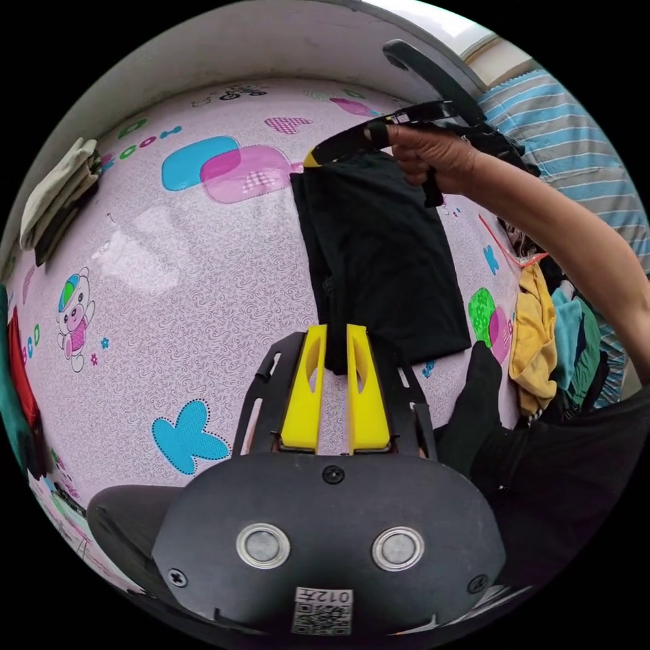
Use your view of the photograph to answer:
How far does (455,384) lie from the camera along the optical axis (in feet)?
1.065

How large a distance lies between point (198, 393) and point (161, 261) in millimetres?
194

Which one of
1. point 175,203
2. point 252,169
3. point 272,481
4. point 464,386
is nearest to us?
point 272,481

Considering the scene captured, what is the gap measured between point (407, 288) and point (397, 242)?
84 millimetres

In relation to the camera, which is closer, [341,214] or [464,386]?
[341,214]

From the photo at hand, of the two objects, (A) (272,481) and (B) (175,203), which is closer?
(A) (272,481)

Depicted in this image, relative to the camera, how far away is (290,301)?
9.89 inches

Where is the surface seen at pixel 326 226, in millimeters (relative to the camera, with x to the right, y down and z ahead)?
(0, -160, 268)

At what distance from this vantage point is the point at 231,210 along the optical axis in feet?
0.774

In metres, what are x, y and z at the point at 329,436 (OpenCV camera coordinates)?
(0.005, 0.149, 0.246)

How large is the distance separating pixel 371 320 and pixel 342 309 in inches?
1.85

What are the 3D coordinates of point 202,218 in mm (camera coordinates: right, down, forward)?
(-187, -170, 222)

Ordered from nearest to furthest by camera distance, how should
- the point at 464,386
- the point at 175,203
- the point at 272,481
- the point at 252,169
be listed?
the point at 272,481, the point at 175,203, the point at 252,169, the point at 464,386

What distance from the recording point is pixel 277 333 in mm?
243

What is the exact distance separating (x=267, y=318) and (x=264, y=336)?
2.4 cm

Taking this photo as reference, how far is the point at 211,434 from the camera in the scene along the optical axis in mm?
202

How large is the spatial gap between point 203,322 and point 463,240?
0.603 metres

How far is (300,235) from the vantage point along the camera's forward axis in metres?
0.263

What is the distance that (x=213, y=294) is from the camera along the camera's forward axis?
22.2 centimetres

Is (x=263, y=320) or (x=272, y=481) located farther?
(x=263, y=320)

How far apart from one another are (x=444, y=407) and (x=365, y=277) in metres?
0.289

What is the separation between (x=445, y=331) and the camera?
0.311m

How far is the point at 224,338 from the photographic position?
0.222 meters
